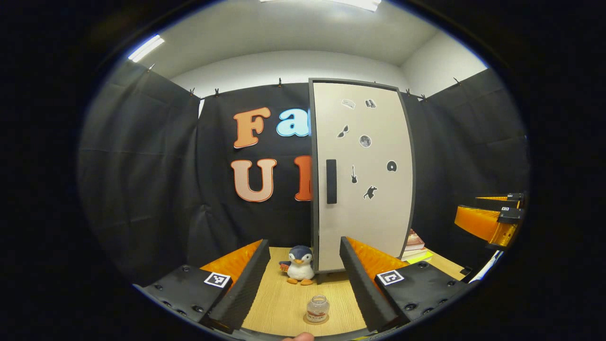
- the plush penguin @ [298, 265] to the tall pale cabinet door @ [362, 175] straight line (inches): 19.0
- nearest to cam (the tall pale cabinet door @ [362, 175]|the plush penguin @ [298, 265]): tall pale cabinet door
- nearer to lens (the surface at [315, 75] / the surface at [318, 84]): surface at [318, 84]
